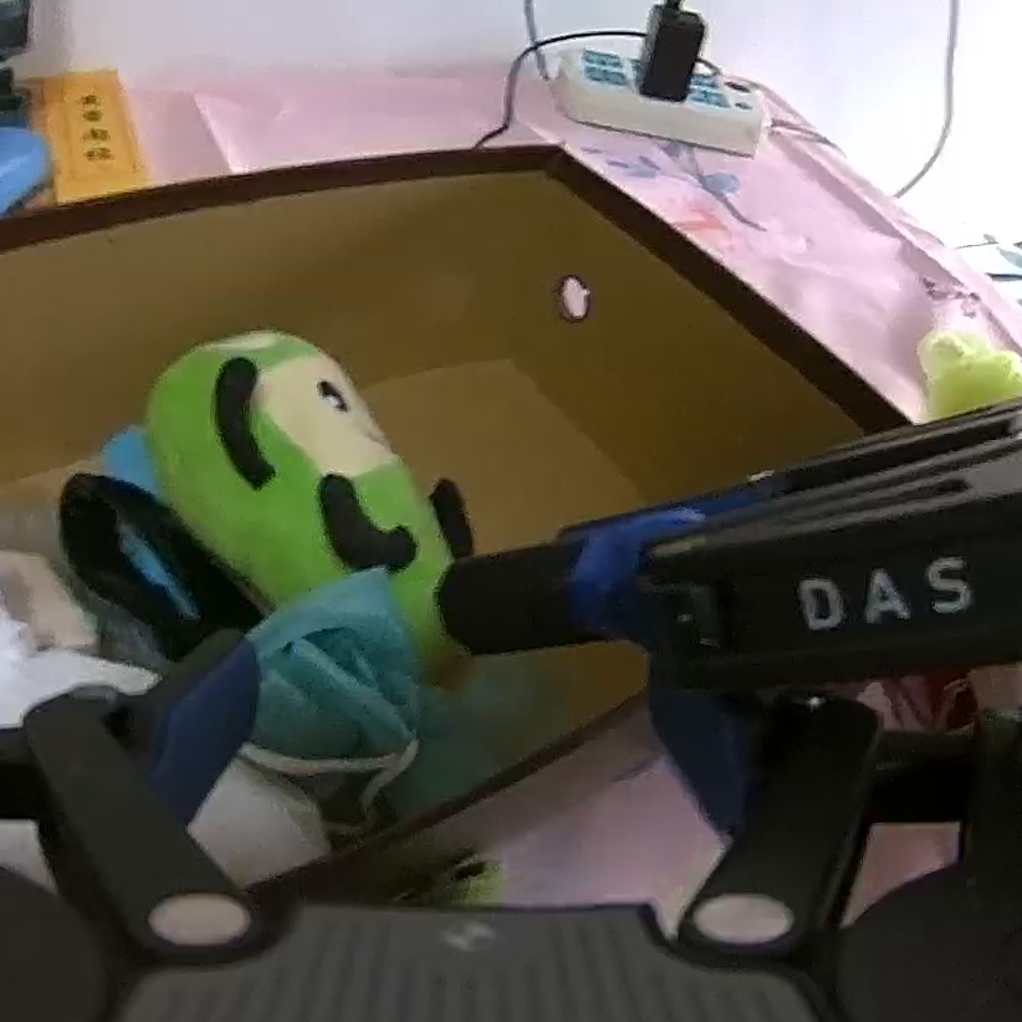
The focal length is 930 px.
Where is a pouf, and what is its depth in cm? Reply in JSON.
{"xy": [342, 681], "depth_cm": 20.6}
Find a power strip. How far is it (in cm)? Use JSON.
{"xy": [658, 115], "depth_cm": 66.9}
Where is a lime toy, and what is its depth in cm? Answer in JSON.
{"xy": [976, 364], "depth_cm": 40.3}
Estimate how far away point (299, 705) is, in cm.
20.2
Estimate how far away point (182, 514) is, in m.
0.280
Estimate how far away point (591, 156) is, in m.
0.636
